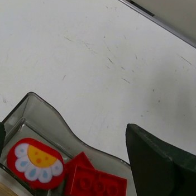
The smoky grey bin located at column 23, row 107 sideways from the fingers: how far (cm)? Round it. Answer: left: 5
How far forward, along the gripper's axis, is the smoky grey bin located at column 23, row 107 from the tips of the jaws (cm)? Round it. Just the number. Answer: 6
